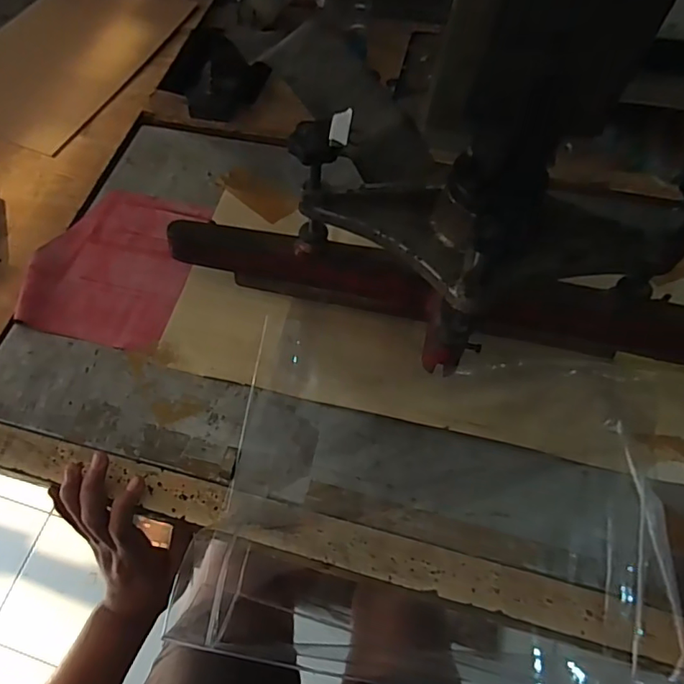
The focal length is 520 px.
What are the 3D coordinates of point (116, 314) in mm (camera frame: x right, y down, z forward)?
(-213, -25, 467)

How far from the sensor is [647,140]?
663 mm

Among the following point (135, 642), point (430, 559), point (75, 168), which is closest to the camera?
point (430, 559)

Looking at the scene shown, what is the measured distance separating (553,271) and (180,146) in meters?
0.44

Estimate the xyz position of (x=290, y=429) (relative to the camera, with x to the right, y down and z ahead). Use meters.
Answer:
(-0.045, 0.072, 0.418)

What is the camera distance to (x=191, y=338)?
0.46 m

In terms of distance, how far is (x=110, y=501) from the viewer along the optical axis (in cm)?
37.3

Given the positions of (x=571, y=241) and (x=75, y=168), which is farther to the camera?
(x=75, y=168)

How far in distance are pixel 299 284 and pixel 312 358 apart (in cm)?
7.2

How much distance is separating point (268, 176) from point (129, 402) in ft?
1.00

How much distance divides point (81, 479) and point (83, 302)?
0.594 ft

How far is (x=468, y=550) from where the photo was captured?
0.38 meters

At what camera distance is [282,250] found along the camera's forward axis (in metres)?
0.45

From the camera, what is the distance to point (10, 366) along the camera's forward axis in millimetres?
426

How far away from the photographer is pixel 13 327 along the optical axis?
44.8 centimetres

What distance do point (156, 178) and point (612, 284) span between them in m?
0.45

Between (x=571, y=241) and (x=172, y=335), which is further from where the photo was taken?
(x=172, y=335)

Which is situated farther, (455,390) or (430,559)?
(455,390)

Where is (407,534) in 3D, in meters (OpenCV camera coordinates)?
(0.044, 0.142, 0.382)

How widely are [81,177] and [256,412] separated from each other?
365 mm

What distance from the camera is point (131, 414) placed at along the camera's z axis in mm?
412

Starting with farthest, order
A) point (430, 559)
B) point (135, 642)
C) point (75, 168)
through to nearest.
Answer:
1. point (75, 168)
2. point (135, 642)
3. point (430, 559)

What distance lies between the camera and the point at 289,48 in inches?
18.93
